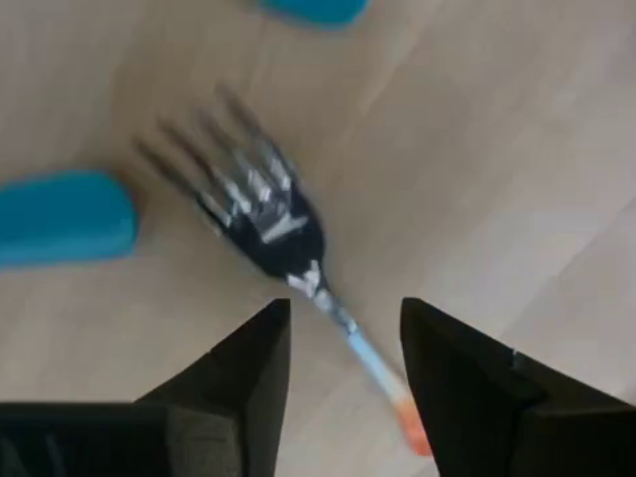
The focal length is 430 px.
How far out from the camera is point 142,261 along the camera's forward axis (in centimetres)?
9.3

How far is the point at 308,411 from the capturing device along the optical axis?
0.140 metres

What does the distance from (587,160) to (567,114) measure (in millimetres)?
18

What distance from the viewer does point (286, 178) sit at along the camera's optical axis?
94 mm

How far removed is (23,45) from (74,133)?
0.60 inches

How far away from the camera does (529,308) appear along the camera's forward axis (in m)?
0.147

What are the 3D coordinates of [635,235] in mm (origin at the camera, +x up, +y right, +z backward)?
(1, 104, -144)

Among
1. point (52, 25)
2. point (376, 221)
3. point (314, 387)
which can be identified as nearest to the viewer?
point (52, 25)

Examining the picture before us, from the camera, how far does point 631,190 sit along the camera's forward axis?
0.432 ft

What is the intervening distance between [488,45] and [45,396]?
13.2 centimetres

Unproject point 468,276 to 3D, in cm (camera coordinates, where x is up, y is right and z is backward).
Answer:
(-1.1, 4.5, -12.9)

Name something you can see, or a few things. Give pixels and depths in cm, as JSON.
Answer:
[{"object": "orange-handled fork", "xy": [268, 225], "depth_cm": 9.7}, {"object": "blue fork handle", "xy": [3, 225], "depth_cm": 7.7}]

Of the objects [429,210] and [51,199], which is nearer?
[51,199]

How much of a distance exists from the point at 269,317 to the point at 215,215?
0.025 meters

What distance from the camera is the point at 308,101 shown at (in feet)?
0.283

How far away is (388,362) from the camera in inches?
5.49

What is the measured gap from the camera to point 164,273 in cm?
9.7

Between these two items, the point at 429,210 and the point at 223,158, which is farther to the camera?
the point at 429,210
